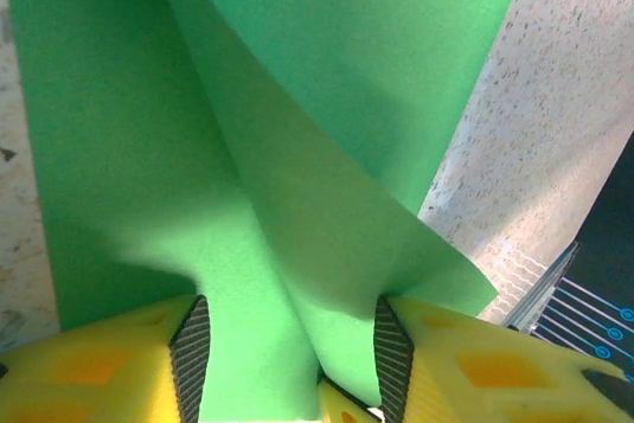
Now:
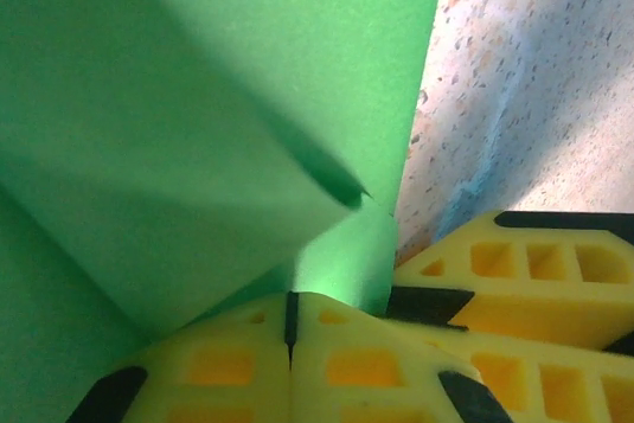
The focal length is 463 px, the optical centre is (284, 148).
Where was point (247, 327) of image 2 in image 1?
on the gripper
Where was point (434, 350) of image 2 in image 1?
on the gripper
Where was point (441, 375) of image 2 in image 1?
on the gripper
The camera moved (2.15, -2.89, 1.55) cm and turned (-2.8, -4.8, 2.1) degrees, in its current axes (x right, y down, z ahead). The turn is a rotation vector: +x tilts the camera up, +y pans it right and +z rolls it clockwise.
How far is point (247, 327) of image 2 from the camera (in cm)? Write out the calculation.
Match in image 1: it moves with the camera, so can't triangulate
Estimated depth ≈ 7.4 cm
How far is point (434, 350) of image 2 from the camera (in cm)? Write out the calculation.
Match in image 1: it moves with the camera, so can't triangulate
Estimated depth ≈ 6.7 cm
